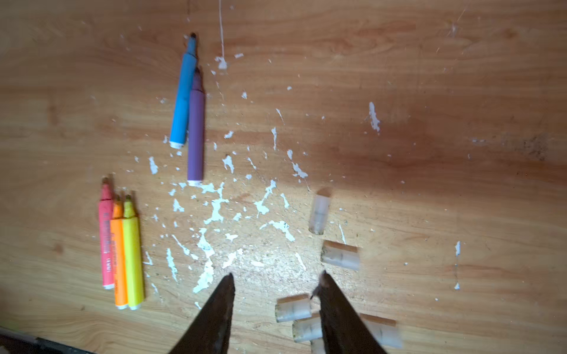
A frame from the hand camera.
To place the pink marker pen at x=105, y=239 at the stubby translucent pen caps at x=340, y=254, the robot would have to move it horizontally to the right in the image.
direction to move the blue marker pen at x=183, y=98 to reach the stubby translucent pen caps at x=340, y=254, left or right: right
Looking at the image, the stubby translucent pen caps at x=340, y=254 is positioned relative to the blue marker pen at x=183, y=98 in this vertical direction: down.
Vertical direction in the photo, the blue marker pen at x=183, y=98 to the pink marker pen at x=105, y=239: down.
